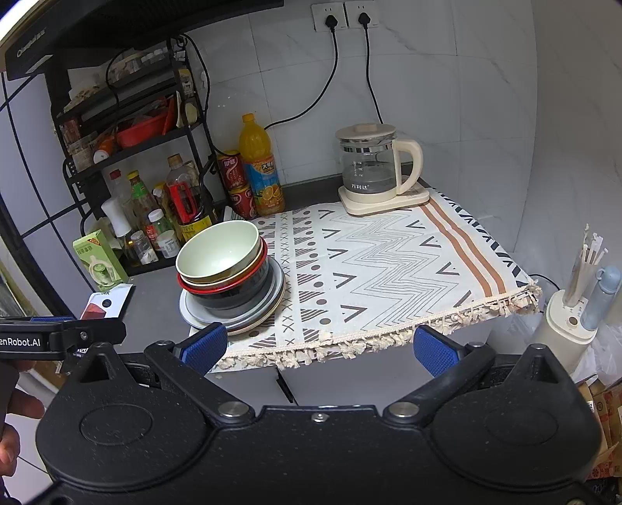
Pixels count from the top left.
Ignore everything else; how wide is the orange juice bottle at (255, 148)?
About 3.0 inches.
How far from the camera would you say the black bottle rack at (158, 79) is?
It's 22.1 inches away.
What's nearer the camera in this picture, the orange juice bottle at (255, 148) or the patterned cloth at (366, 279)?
The patterned cloth sits closer.
